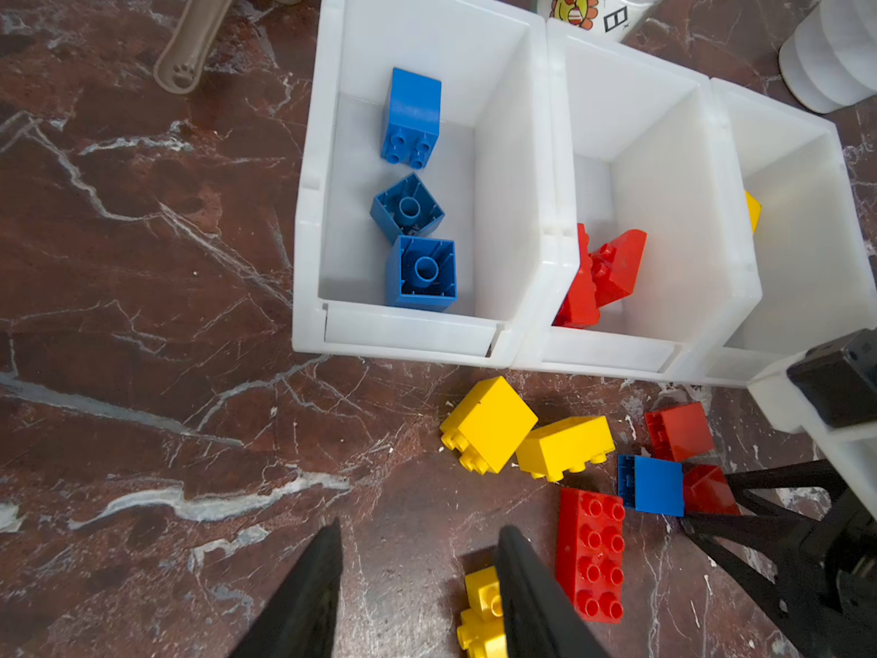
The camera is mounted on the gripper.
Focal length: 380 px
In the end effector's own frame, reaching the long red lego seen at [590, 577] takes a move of 100 millimetres to the right, 126 millimetres down and 71 millimetres forward.
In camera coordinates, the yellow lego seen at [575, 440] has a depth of 218 millimetres.
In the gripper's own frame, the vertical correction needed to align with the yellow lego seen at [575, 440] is 62 millimetres down.
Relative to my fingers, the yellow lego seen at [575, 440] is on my right.
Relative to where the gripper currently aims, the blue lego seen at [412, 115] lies 1 millimetre to the left and 95 millimetres up.
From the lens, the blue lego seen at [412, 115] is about 229 millimetres away.
